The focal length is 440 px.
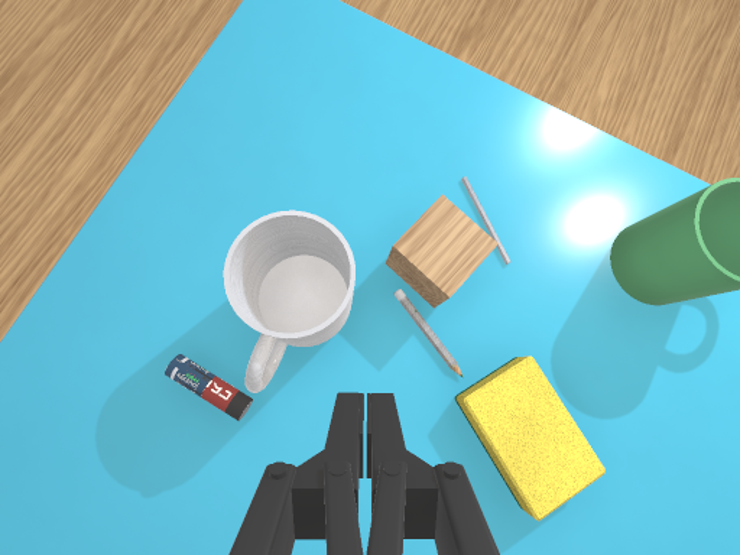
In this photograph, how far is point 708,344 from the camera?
0.37 m

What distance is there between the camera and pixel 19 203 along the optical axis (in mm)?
1238

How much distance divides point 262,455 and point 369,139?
27.3 cm

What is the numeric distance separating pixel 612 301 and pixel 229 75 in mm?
385

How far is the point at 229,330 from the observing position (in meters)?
0.35

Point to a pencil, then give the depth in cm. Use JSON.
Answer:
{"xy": [428, 331], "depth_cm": 35.0}

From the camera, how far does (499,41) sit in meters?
1.45

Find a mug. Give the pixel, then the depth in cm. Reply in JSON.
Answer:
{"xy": [288, 285], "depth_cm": 35.4}

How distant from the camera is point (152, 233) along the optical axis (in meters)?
0.36

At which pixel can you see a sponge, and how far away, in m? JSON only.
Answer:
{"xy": [529, 437], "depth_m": 0.317}

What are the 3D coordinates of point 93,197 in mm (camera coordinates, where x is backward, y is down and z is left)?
(-1255, -228, 786)

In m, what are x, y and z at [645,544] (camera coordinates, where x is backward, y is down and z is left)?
(-0.335, 0.202, -0.209)

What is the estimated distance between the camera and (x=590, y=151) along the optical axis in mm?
400

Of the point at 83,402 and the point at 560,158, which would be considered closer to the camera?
the point at 83,402

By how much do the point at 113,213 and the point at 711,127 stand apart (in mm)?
1752

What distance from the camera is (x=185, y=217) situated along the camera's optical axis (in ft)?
1.19

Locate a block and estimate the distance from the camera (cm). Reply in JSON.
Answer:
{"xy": [440, 252], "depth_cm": 31.5}

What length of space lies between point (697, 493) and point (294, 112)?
452 mm

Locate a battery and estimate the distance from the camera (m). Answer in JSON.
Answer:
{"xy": [208, 386], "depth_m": 0.321}

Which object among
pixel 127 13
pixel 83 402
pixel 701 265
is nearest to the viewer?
pixel 701 265

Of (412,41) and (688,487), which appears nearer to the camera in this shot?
(688,487)

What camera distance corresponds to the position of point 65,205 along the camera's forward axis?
4.084 ft
